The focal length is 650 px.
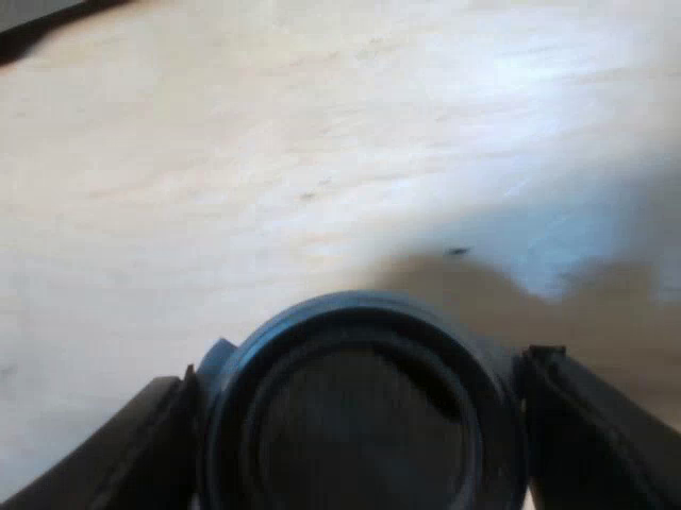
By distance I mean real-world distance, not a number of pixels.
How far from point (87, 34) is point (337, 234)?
10.4cm

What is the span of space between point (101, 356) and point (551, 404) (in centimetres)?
14.8

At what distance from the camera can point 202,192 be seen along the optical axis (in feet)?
0.61

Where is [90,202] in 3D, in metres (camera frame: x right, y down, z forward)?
(-0.080, -0.020, 0.203)

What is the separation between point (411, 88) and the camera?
157 millimetres

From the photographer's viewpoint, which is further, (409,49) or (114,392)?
(114,392)

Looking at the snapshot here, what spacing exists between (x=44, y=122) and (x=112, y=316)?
6.7cm

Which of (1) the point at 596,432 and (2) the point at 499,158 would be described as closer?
(1) the point at 596,432

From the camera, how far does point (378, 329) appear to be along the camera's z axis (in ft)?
0.39

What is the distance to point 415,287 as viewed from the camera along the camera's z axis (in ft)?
0.52

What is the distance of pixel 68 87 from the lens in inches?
8.03

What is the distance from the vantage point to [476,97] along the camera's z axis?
0.15m

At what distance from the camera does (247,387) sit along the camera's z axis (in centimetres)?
11.6

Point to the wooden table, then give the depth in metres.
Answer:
[319, 160], 0.169 metres

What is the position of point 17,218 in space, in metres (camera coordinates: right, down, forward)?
(-0.110, -0.016, 0.217)

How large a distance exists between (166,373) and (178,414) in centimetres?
9.6

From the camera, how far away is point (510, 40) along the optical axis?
14.7 cm

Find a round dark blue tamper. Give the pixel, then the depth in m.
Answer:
(362, 415), 0.118 m

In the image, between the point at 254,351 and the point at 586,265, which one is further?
the point at 586,265
